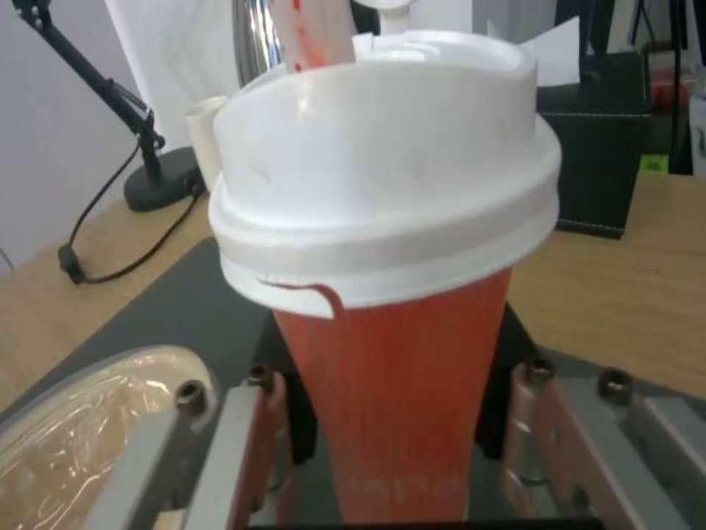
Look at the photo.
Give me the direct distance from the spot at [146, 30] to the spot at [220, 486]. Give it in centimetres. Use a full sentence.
Measured in 3D, the distance from the spot at [146, 30] to the spot at [220, 486] is 92.9 centimeters.
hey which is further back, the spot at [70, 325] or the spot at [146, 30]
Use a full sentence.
Measured from the camera, the farther of the spot at [70, 325] and the spot at [146, 30] is the spot at [146, 30].
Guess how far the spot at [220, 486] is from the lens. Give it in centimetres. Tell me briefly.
The spot at [220, 486] is at a depth of 6.6 centimeters.
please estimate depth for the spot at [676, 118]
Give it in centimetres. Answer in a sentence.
The distance between the camera and the spot at [676, 118] comes out to 74.2 centimeters.
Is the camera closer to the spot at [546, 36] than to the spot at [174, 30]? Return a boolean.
true
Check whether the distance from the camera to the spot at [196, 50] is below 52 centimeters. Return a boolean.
false
